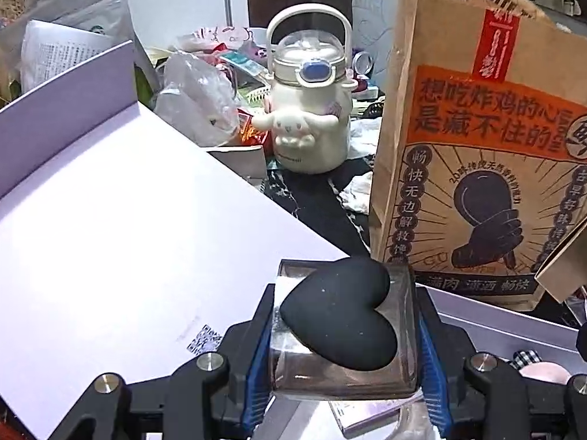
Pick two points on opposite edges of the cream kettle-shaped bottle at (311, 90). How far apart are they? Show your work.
Actual span ≈ 8.7 cm
Opposite edges: (269, 85), (352, 96)
Apparent span = √((352 − 269)² + (96 − 85)²) = 84 px
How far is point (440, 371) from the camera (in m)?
0.077
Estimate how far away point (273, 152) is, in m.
0.426
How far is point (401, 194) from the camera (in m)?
0.199
